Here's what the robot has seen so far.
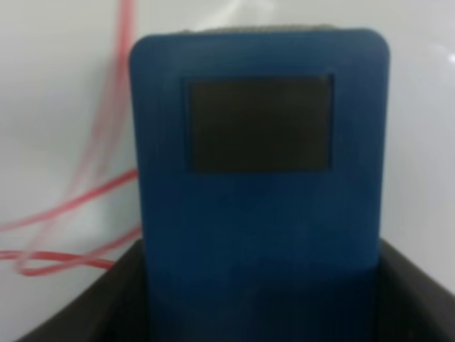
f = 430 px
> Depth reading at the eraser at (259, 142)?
8.7 centimetres.
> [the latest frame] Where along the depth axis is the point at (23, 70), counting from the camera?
13.6 centimetres.
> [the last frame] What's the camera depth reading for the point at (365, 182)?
8.9 centimetres.
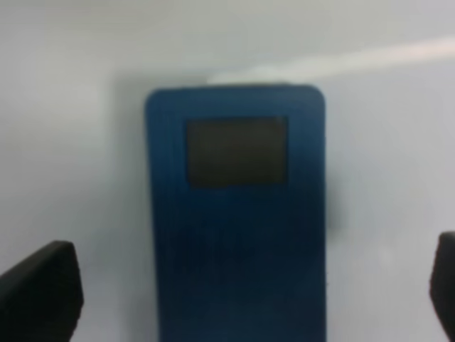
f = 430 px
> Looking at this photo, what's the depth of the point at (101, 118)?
15.2 centimetres.
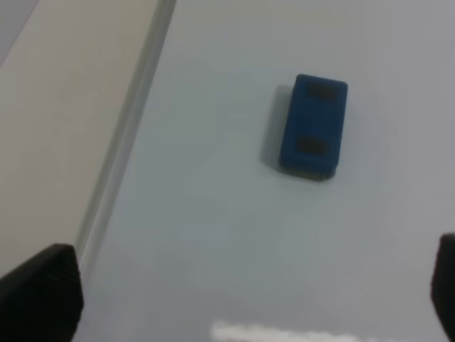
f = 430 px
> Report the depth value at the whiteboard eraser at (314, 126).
40.3 centimetres.
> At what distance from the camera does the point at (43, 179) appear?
40.9 centimetres.
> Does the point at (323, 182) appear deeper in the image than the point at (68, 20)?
No.
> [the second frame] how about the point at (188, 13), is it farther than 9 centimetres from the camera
Yes.
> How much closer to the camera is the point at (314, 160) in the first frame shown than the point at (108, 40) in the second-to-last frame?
6.3 centimetres.
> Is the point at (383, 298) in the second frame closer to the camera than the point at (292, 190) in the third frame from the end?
No.
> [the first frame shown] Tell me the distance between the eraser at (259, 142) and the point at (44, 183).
8.4 centimetres.
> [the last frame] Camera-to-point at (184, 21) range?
50.3 centimetres.
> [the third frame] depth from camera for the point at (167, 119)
43.7 centimetres.
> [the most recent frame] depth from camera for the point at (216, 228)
37.5 centimetres.
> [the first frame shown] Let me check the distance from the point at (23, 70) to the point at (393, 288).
12.1 centimetres.
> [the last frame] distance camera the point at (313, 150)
39.1 centimetres.
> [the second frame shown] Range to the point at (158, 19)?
15.1 centimetres.
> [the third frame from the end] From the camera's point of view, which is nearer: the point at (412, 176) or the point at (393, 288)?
The point at (393, 288).
